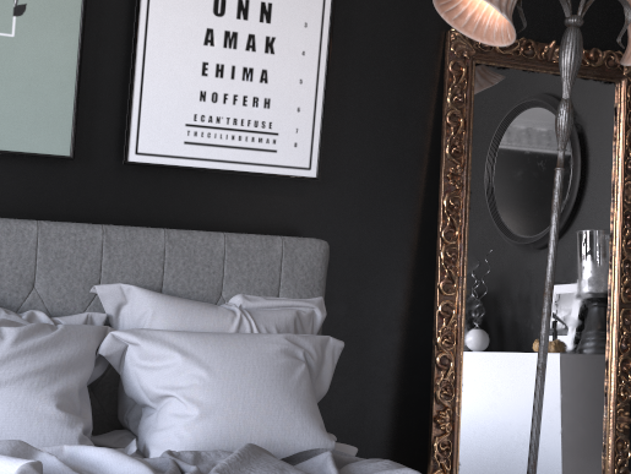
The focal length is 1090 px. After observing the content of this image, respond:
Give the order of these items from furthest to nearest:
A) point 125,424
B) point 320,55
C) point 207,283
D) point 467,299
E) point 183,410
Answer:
point 467,299, point 320,55, point 207,283, point 125,424, point 183,410

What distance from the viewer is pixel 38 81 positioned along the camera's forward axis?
3.74 m

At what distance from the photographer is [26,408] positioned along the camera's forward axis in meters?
3.09

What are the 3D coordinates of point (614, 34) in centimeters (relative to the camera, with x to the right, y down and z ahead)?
(130, -88, 484)

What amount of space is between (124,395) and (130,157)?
0.86 metres

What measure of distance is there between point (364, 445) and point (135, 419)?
1.19 m

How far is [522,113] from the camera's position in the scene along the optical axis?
4.61 metres

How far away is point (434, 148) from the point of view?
14.8 ft

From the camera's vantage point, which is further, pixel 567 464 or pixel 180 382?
pixel 567 464

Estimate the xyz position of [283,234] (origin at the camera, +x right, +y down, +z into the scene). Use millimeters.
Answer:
(-126, -10, 4240)

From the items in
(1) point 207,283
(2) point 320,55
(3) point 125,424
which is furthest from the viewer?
(2) point 320,55

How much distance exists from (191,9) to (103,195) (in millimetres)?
758

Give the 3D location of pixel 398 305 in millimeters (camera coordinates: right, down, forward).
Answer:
(338, 280, 4487)

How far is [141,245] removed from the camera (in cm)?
384

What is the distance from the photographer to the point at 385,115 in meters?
4.39

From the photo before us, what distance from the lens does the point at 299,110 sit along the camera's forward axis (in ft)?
13.7

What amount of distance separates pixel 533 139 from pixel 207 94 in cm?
145

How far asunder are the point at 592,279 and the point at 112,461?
265cm

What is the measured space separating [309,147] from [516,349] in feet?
4.05

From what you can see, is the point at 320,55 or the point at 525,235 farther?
the point at 525,235

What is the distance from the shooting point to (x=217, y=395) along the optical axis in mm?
3351

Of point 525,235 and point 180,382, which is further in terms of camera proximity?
point 525,235

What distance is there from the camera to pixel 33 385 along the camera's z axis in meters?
3.14
